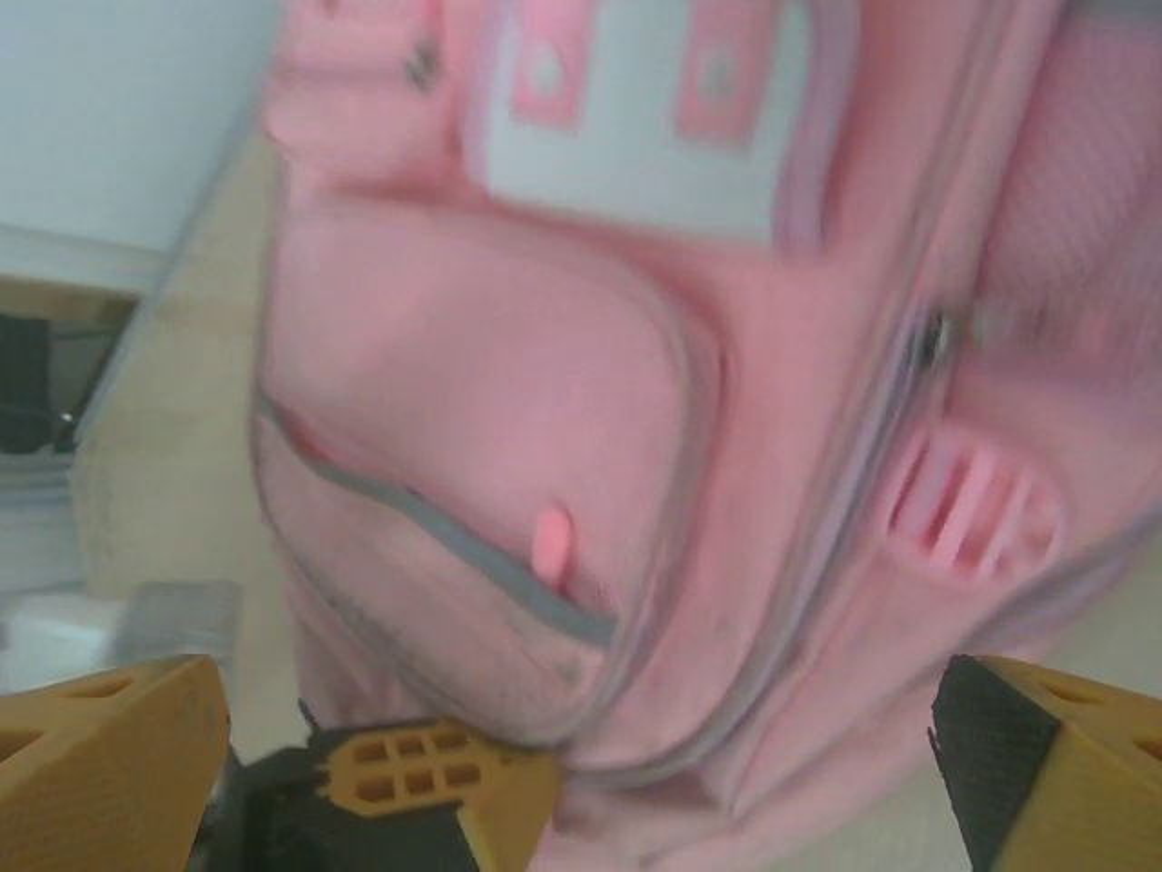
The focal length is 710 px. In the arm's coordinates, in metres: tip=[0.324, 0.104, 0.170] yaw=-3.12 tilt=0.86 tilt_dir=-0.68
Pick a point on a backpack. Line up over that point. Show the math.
Backpack: at (709, 386)
Going straight down, the gripper lands at: (889, 590)
Gap right in the image ≈ -0.034 m
Gap up in the image ≈ 0.052 m
Image right, in the arm's axes = (cos(yaw), sin(yaw)) = (cos(-3.12), sin(-3.12)) = (-1.000, -0.022)
Image up, in the arm's axes = (-sin(yaw), cos(yaw)) = (0.022, -1.000)
Move = gap right × image right + gap up × image up = -0.034 × (-1.000, -0.022) + 0.052 × (0.022, -1.000) = (0.035, -0.051) m
Target = tip + move = (0.324, 0.104) + (0.035, -0.051) = (0.359, 0.053) m
Distance to move = √(0.035² + (-0.051)²) = 0.062 m
Lined up before moving (within 0.02 m)? 0.062 ≥ 0.02, so no
